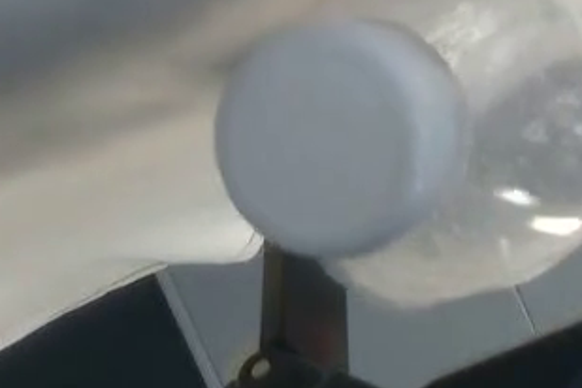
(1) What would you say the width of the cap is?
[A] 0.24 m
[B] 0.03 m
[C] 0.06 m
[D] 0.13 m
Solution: B
